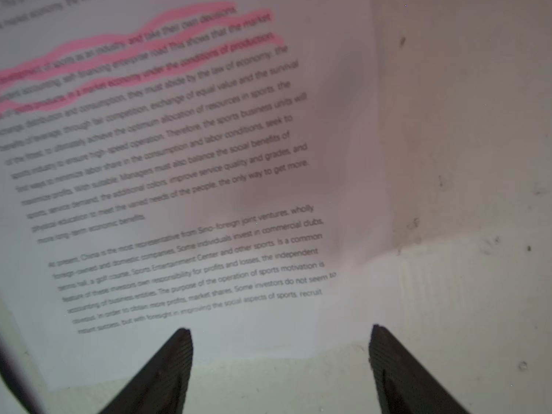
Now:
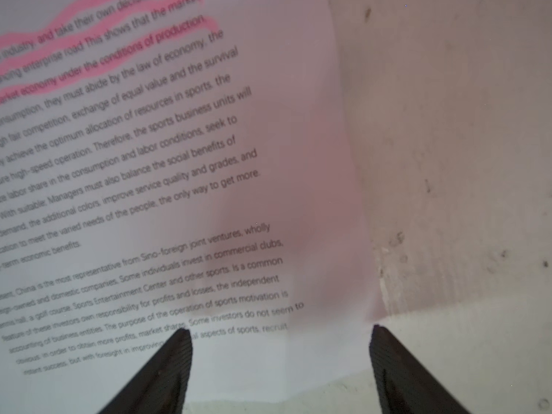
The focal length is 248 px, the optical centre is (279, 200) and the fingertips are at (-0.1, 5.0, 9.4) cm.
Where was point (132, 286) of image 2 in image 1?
[187, 256]
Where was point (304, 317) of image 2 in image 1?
[336, 284]
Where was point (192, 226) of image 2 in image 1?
[245, 204]
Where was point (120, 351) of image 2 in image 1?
[170, 313]
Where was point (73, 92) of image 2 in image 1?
[153, 87]
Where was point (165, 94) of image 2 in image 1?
[233, 93]
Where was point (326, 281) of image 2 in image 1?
[356, 255]
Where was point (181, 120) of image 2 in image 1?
[246, 115]
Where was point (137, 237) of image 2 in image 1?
[196, 213]
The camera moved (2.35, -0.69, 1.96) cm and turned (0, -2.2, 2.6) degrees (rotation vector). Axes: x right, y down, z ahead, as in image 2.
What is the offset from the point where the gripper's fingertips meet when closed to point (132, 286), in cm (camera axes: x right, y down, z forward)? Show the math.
Match in image 1: (187, 256)
Lens distortion: small
Without the rotation = (187, 256) rotated by (0, 2.2, -2.6) degrees = (200, 259)
Shift in x = 200 - 132 = 68 px
Pixels from centre = 200 - 279 = -79 px
Depth = (focal length × move right - pixels from centre × move ahead) / shift = (248 × 2.35 - (-79) × 1.96) / 68 = (582.8 - (-154.84)) / 68 = 737.64 / 68 = 10.8 cm
Right of the camera ≈ -6.4 cm
Down from the camera ≈ 3.6 cm
From the fingertips = (right, down, depth) - fingertips = (-6.4, 3.6, 10.8) - (-0.1, 5.0, 9.4) = (-6.3, -1.4, 1.4) cm
Between the fingers? no
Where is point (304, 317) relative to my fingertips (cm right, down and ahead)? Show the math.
Match in image 1: (336, 284)
Lens distortion: small
Without the rotation = (336, 284) rotated by (0, 2.2, -2.6) degrees = (350, 282)
Shift in x = 350 - 304 = 46 px
Pixels from centre = 350 - 279 = 71 px
Depth = (focal length × move right - pixels from centre × move ahead) / shift = (248 × 2.35 - 71 × 1.96) / 46 = (582.8 - 139.16) / 46 = 443.64 / 46 = 9.6 cm
Right of the camera ≈ 1.0 cm
Down from the camera ≈ 4.3 cm
From the fingertips = (right, down, depth) - fingertips = (1.0, 4.3, 9.6) - (-0.1, 5.0, 9.4) = (1.1, -0.7, 0.2) cm
Between the fingers? maybe
